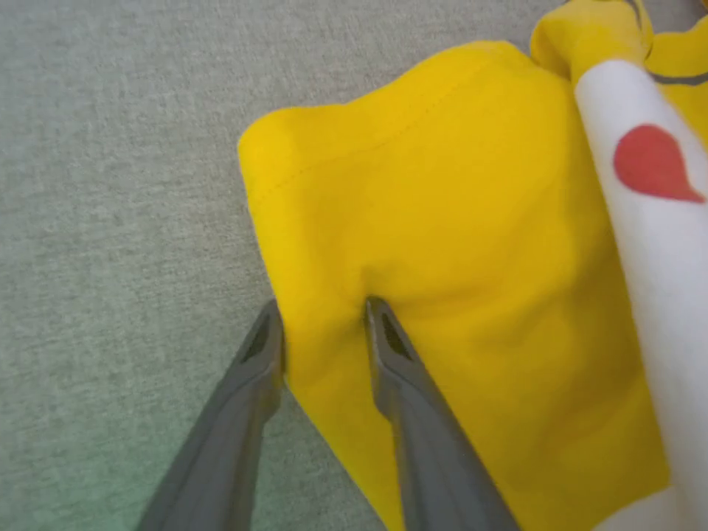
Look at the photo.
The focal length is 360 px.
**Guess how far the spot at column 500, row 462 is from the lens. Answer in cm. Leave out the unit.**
9.9

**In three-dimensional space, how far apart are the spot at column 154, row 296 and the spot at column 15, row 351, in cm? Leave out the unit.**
3.5

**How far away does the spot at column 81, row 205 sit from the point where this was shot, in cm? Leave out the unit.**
9.7

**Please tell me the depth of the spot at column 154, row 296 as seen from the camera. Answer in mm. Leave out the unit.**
94

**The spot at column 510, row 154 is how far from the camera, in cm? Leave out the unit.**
10.9

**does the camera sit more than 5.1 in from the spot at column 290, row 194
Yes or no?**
no

